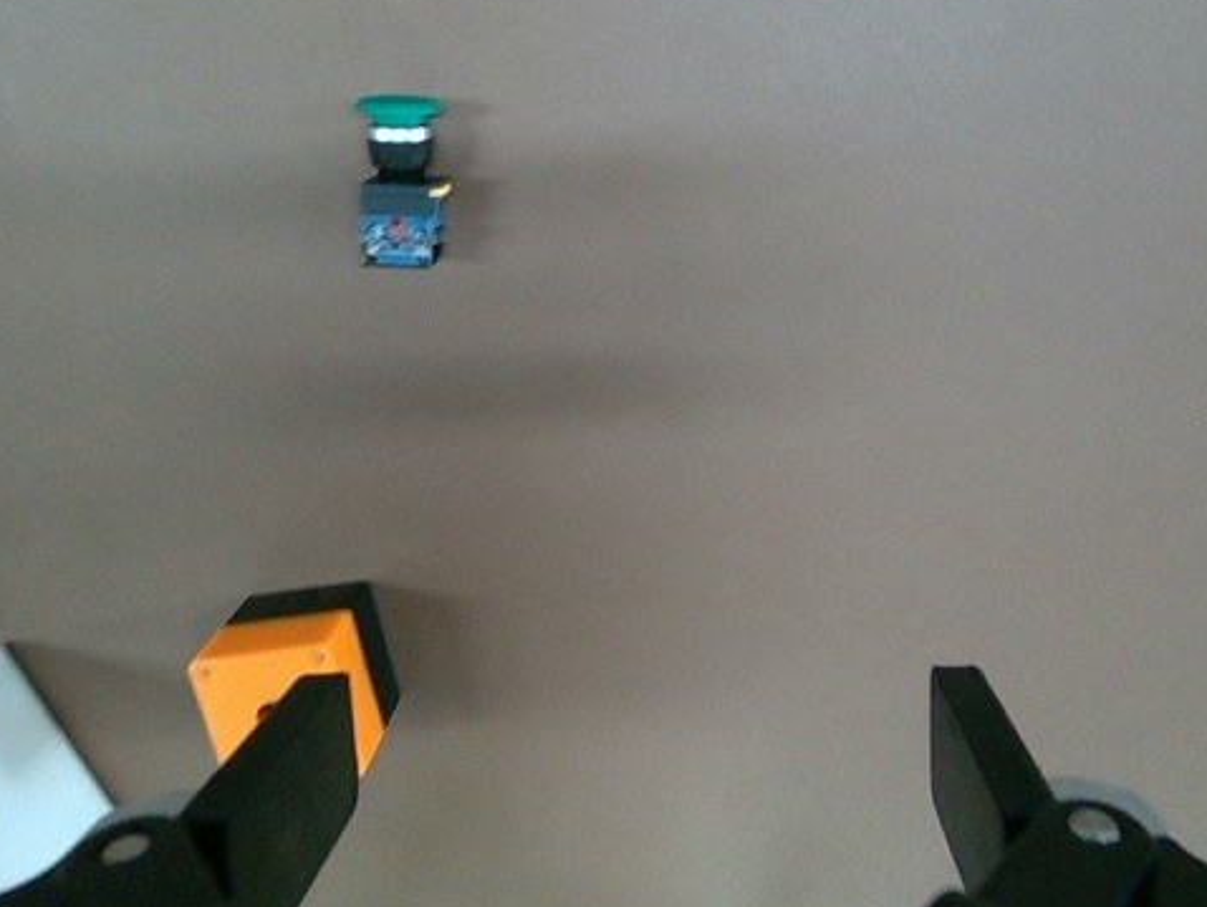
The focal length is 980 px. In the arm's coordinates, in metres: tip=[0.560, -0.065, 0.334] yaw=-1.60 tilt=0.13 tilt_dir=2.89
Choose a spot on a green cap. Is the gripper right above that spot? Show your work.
Green cap: at (390, 109)
Going straight down, the gripper lands at: (699, 288)
Gap right in the image ≈ -0.138 m
Gap up in the image ≈ 0.089 m
Image right, in the arm's axes = (cos(yaw), sin(yaw)) = (cos(-1.60), sin(-1.60)) = (-0.029, -1.000)
Image up, in the arm's axes = (-sin(yaw), cos(yaw)) = (1.000, -0.029)
Move = gap right × image right + gap up × image up = -0.138 × (-0.029, -1.000) + 0.089 × (1.000, -0.029) = (0.093, 0.135) m
New position = tip + move = (0.560, -0.065) + (0.093, 0.135) = (0.653, 0.070) m
Length of the move = √(0.093² + 0.135²) = 0.164 m
Lined up (within 0.02 m)? 0.164 ≥ 0.02, so no
